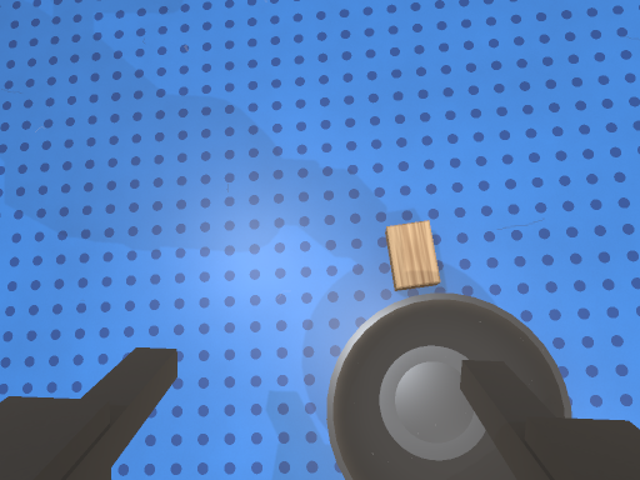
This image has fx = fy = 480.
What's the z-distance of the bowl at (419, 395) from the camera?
About 9.7 inches from the camera.
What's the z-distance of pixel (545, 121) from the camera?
About 10.7 inches from the camera.
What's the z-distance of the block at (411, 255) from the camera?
About 9.7 inches from the camera.
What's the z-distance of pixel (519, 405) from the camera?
About 5.1 inches from the camera.
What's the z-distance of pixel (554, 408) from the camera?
About 8.4 inches from the camera.
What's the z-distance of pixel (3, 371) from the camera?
About 10.8 inches from the camera.
